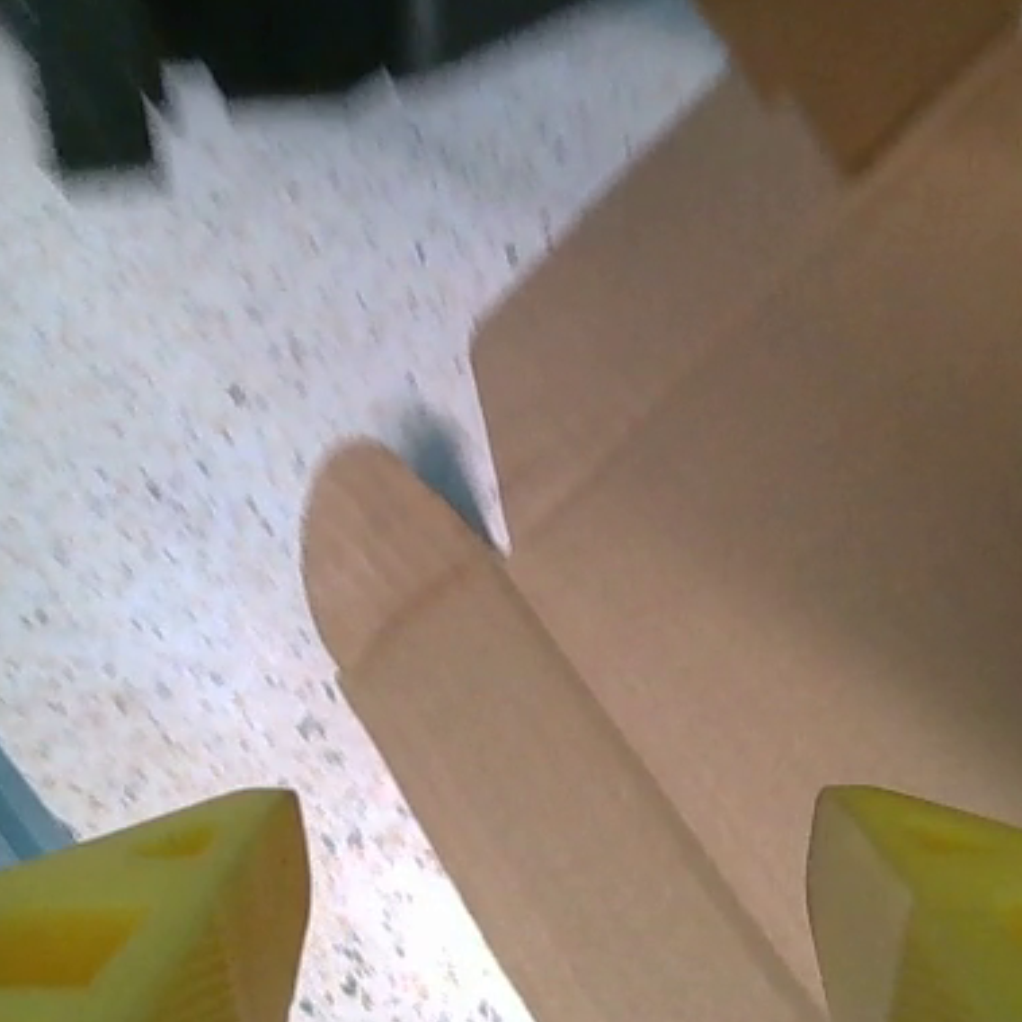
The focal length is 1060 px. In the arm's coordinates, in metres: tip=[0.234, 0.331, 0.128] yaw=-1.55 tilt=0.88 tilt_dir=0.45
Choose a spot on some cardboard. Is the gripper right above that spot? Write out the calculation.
Cardboard: pixel (947, 413)
Where the gripper would land: (841, 815)
Offset right in the picture ≈ 0.027 m
Offset up in the picture ≈ 0.072 m
Picture right, in the arm's axes = (cos(yaw), sin(yaw)) = (cos(-1.55), sin(-1.55)) = (0.021, -1.000)
Picture up, in the arm's axes = (-sin(yaw), cos(yaw)) = (1.000, 0.021)
Move = offset right · picture right + offset up · picture up = 0.027 · (0.021, -1.000) + 0.072 · (1.000, 0.021) = (0.073, -0.025) m
Goal = tip + move = (0.234, 0.331) + (0.073, -0.025) = (0.307, 0.306) m
Distance to move = √(0.073² + (-0.025)²) = 0.077 m
Lined up (within 0.02 m)? 0.077 ≥ 0.02, so no
